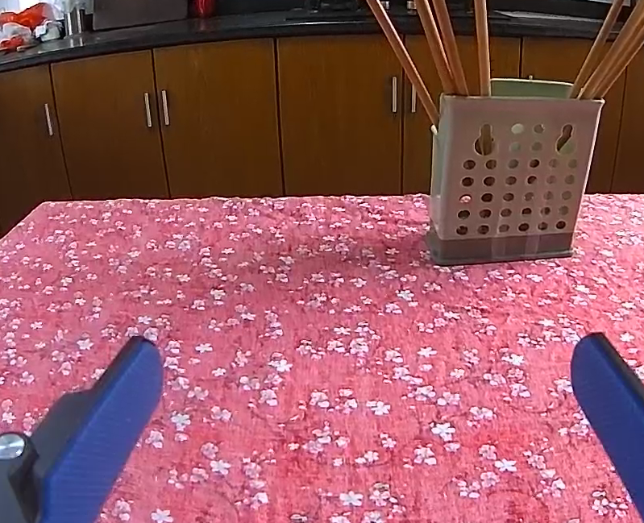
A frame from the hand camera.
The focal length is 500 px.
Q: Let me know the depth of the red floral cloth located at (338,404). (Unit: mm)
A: The red floral cloth located at (338,404) lies at roughly 284 mm from the camera.
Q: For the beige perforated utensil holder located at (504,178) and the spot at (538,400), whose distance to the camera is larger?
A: Out of the beige perforated utensil holder located at (504,178) and the spot at (538,400), the one further from the camera is the beige perforated utensil holder located at (504,178).
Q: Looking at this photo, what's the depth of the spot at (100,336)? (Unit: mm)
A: The z-distance from the camera to the spot at (100,336) is 339 mm.
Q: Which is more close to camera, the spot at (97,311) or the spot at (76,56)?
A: Of the spot at (97,311) and the spot at (76,56), nearest the camera position is the spot at (97,311).
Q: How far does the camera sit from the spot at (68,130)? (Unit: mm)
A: The spot at (68,130) has a depth from the camera of 1471 mm.
